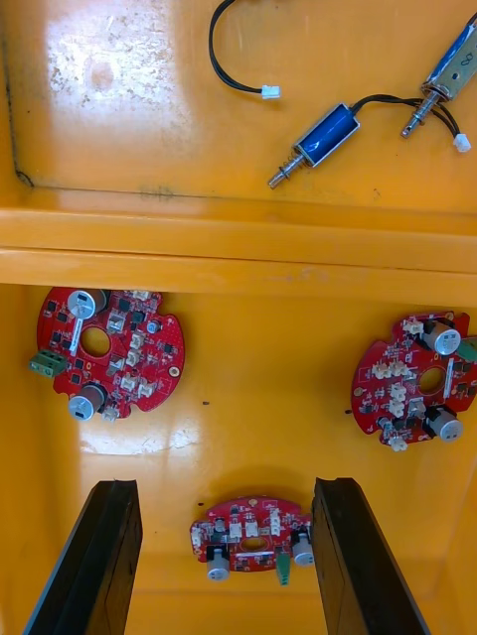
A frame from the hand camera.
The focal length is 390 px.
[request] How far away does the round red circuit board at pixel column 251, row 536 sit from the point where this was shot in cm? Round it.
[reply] 27
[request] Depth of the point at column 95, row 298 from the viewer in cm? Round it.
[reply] 20
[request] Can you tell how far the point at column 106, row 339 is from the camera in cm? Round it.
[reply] 23
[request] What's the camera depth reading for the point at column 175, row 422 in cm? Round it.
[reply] 26
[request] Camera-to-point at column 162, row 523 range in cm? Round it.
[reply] 29
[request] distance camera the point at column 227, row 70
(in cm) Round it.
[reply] 19
